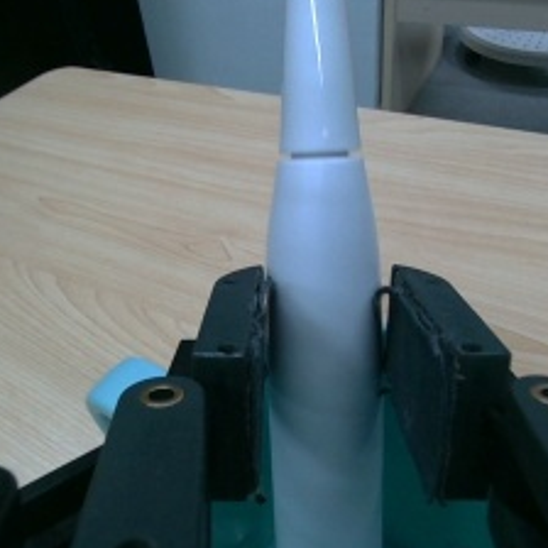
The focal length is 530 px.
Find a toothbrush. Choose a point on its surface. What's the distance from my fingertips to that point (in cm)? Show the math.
Where the fingertips would meet: pixel (324, 307), depth ~ 11.2 cm
Toothbrush: pixel (321, 204), depth ~ 9.3 cm
Ahead = object depth - fingertip depth = 9.3 - 11.2 = -1.9 cm
Right of the fingertips ~ -0.2 cm
Down from the fingertips ~ -1.9 cm
Distance = sqrt(ahead**2 + right**2 + down**2) = sqrt((-1.9)**2 + (-0.2)**2 + (-1.9)**2) = 2.7 cm
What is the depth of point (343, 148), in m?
0.095
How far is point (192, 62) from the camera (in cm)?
141.2
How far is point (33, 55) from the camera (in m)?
1.170
